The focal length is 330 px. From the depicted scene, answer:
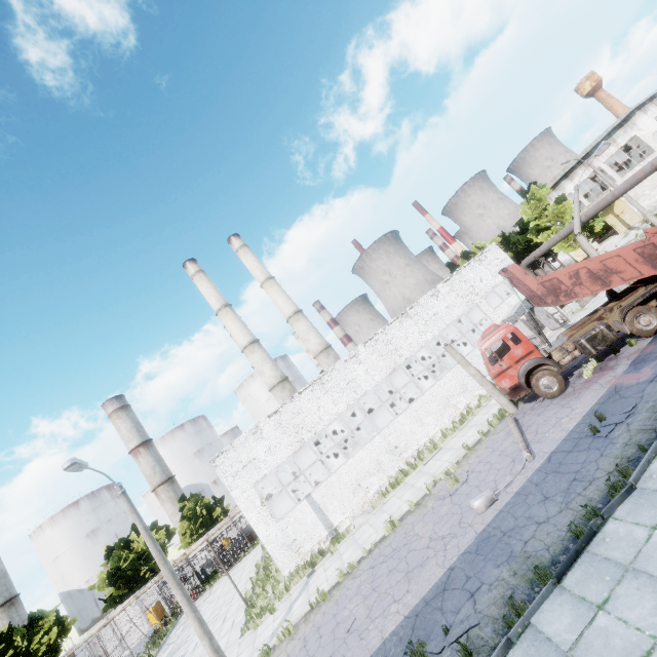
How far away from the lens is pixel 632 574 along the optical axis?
614 cm

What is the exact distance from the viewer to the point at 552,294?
14.3 meters

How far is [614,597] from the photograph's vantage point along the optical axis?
6.01 m

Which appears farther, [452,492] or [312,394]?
[312,394]

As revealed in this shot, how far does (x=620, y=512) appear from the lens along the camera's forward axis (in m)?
7.43

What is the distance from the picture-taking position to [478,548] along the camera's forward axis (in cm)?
968

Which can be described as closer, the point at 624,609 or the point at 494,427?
the point at 624,609

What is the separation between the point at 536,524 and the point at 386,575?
587 cm

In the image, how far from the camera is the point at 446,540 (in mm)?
11180

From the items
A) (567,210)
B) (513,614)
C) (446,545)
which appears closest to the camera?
(513,614)

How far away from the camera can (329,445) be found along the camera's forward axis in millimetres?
26688

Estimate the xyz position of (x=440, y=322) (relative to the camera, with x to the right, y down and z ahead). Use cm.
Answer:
(820, -41, 2395)

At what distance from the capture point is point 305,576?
16672 millimetres

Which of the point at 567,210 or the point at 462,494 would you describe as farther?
the point at 567,210

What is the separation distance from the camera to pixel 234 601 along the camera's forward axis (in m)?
22.0

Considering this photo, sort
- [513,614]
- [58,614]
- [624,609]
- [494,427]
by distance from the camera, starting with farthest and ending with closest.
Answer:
[58,614] → [494,427] → [513,614] → [624,609]

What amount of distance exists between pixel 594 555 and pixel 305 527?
15.3 meters

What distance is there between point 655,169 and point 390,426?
19958 millimetres

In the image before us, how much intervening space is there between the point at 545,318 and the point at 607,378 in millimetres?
12718

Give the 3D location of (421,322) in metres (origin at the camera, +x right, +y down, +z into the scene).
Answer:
(6.73, -0.41, 23.80)

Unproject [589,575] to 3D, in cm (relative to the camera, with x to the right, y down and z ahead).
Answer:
(532, 503, 669)

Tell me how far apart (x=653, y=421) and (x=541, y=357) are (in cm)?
559

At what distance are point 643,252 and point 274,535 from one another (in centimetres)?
2217
